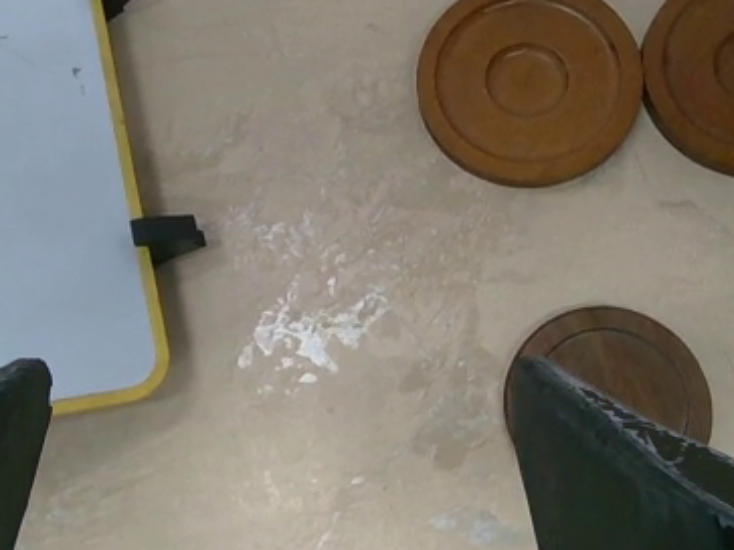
In the actual world, the spot at pixel (342,338) is how far from the spot at pixel (455,312)? Answer: 5.6 cm
Work out how far the spot at pixel (344,534) is from the spot at pixel (346,134). Answer: 19.5 cm
What's the z-distance of the spot at pixel (342,338) from the camera? Answer: 38.3 cm
What's the z-distance of the spot at pixel (344,534) from the camera? Answer: 36.5 cm
Checking: how far is the spot at pixel (680,243) from my camera right now? Answer: 37.8 cm
So which is further, the spot at pixel (110,387) or the spot at pixel (346,134)? Answer: The spot at pixel (346,134)
does the spot at pixel (455,312) exceed 50 cm in distance from the camera Answer: No
Is the spot at pixel (81,73) in excess of 70 cm from the lens? Answer: No
